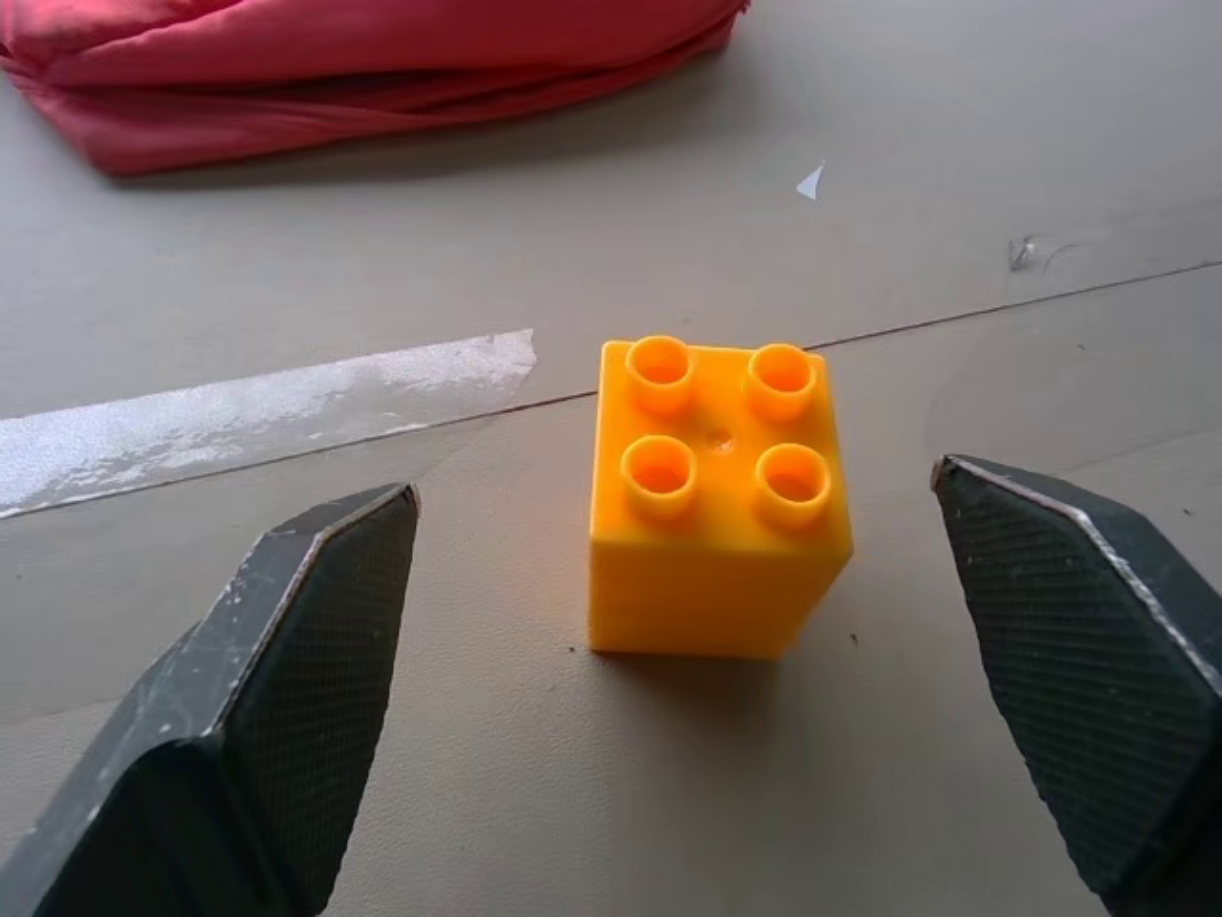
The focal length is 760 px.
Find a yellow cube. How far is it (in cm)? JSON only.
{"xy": [716, 501], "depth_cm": 9.1}
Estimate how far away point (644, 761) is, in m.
0.11
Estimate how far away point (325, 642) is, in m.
0.07
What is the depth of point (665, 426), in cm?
9.7
